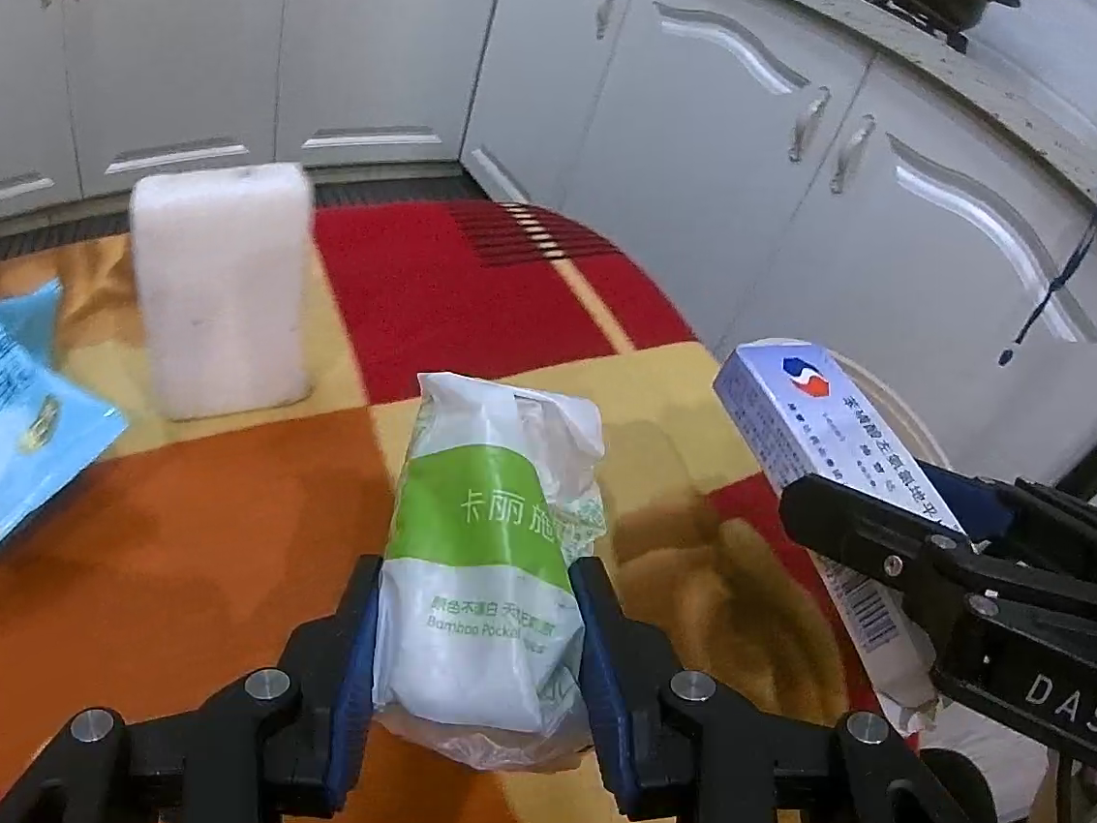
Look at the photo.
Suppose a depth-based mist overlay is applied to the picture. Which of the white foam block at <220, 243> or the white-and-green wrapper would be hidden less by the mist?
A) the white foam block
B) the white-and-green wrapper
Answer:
B)
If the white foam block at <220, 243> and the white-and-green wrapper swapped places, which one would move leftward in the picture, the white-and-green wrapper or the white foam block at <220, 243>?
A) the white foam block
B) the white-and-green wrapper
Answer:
B)
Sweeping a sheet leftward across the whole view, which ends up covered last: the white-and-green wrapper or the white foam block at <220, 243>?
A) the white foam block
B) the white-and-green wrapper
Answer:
A)
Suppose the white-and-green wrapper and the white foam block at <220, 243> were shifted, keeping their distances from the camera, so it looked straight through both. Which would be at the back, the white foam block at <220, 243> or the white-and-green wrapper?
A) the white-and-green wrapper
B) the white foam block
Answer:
B)
